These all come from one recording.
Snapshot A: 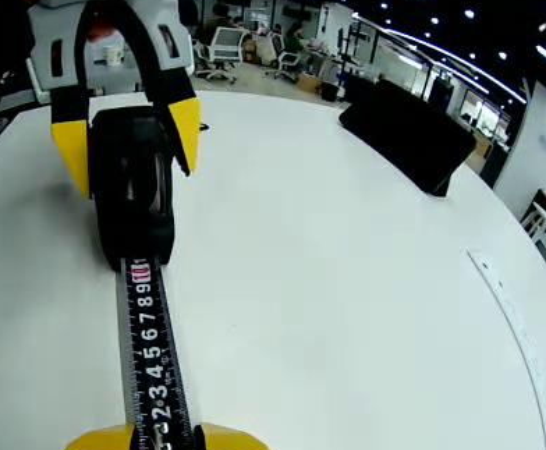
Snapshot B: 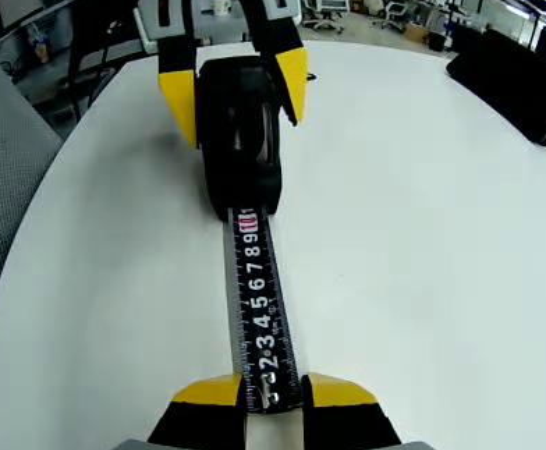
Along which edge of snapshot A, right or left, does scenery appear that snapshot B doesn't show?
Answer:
right
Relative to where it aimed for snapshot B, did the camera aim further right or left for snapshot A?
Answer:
right
